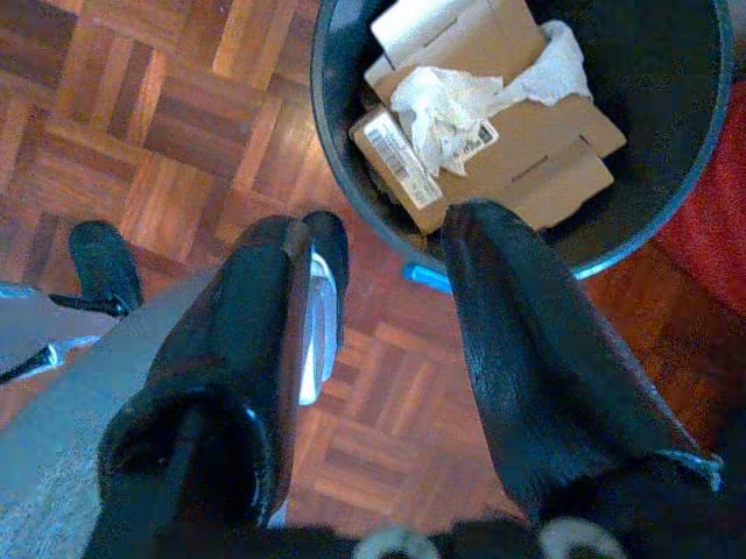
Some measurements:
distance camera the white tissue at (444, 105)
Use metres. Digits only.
0.485
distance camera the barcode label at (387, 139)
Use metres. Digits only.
0.475
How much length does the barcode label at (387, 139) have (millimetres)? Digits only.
102
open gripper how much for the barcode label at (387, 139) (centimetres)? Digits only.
3.0
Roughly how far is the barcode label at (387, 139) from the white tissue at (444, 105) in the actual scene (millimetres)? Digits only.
70
